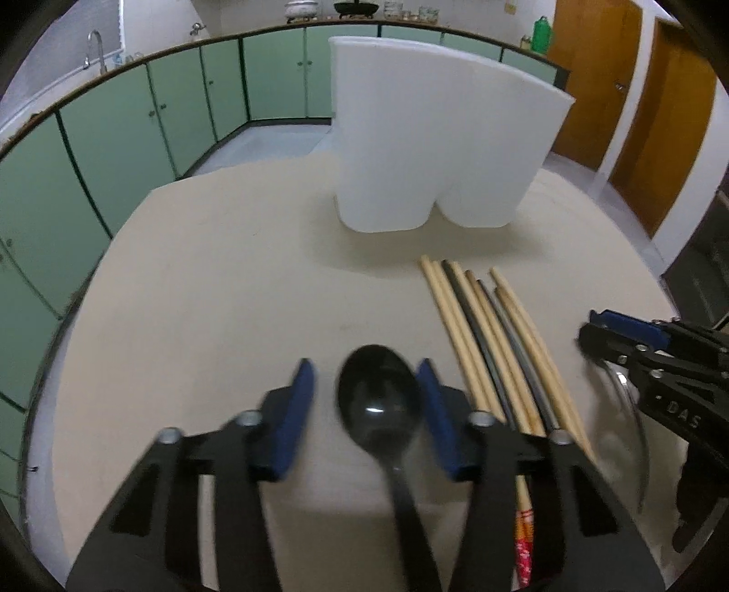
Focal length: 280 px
Looking at this photo, is point [202, 157] or the black plastic spoon farther from where the picture was taken?
=> point [202, 157]
